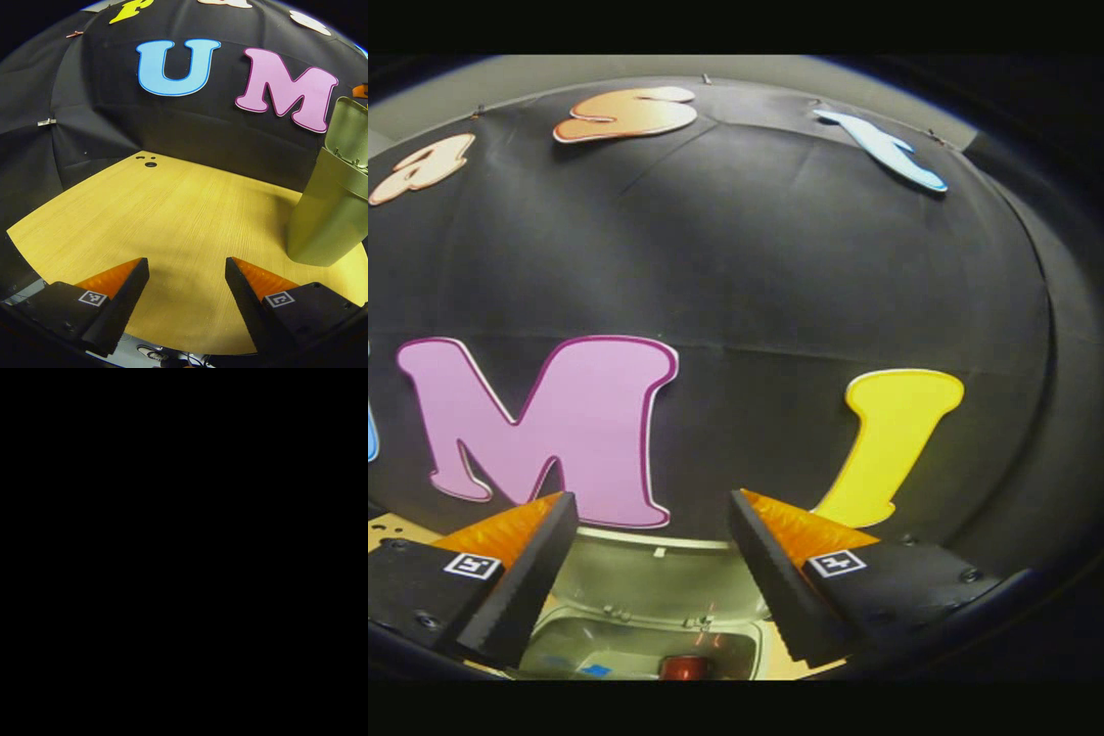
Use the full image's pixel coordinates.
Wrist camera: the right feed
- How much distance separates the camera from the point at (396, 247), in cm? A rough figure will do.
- 22 centimeters
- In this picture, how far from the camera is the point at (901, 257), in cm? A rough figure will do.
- 32 centimeters
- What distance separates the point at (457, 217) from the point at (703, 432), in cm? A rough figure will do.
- 43 centimeters
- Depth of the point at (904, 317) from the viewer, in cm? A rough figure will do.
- 33 centimeters
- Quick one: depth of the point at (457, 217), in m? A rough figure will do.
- 0.24 meters
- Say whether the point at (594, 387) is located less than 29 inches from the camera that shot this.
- yes
